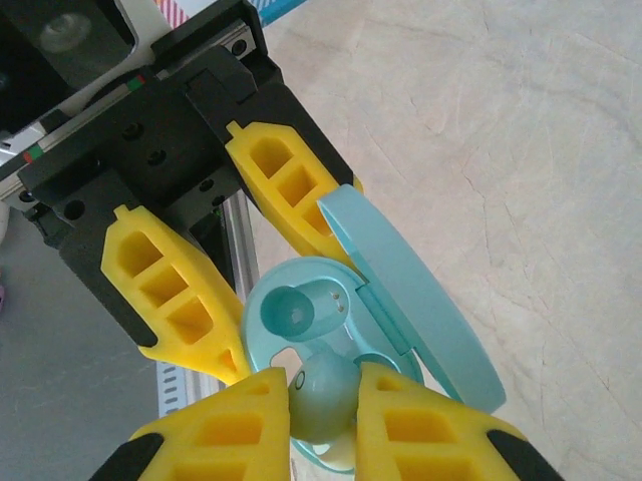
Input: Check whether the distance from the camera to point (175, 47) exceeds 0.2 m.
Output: No.
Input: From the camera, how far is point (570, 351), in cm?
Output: Point (570, 351) sits about 28 cm away.
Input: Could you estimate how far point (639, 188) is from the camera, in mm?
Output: Approximately 296 mm.
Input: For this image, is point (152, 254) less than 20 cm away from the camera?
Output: Yes.
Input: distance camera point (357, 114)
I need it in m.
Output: The camera is 0.43 m from point (357, 114).
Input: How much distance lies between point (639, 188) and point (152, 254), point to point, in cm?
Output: Approximately 35 cm.
